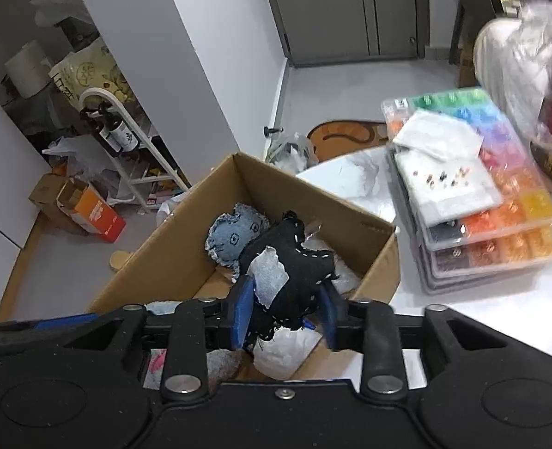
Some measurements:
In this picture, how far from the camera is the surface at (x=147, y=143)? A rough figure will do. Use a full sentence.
From the viewpoint of this photo, the surface at (x=147, y=143) is 1055 millimetres away.
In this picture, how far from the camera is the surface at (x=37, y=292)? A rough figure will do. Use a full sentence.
From the viewpoint of this photo, the surface at (x=37, y=292) is 1337 millimetres away.
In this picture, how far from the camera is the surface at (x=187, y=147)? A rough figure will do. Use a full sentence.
From the viewpoint of this photo, the surface at (x=187, y=147) is 1092 millimetres away.
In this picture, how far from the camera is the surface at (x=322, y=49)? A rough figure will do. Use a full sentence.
From the viewpoint of this photo, the surface at (x=322, y=49) is 1680 millimetres away.
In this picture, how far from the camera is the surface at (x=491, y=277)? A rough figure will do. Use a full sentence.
From the viewpoint of this photo, the surface at (x=491, y=277) is 254 millimetres away.
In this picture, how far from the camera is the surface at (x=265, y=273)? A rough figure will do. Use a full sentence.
From the viewpoint of this photo, the surface at (x=265, y=273) is 144 millimetres away.
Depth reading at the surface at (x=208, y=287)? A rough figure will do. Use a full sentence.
The image puts the surface at (x=208, y=287) at a depth of 332 millimetres.
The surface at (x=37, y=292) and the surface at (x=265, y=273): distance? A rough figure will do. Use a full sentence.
Measured in 3D, the distance from the surface at (x=37, y=292) to the surface at (x=265, y=273) is 1676 millimetres.
